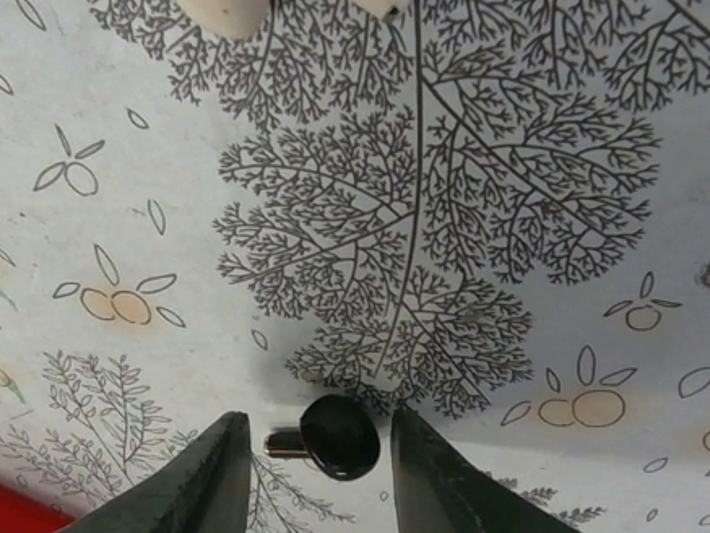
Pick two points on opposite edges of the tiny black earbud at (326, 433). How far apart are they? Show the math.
True size ≈ 1.6 cm
Endpoints: (315, 465), (340, 395)
Apparent size = √((340 − 315)² + (465 − 395)²) = 74 px
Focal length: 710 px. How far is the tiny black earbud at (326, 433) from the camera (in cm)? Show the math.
Depth = focal length × true size / apparent size = 710 × 1.6 / 74 = 15.4 cm
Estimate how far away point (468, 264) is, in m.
0.12
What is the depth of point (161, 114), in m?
0.11
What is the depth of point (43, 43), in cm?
10.8
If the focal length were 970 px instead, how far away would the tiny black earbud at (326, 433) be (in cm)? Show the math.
Depth = focal length × true size / apparent size = 970 × 1.6 / 74 = 21.0 cm
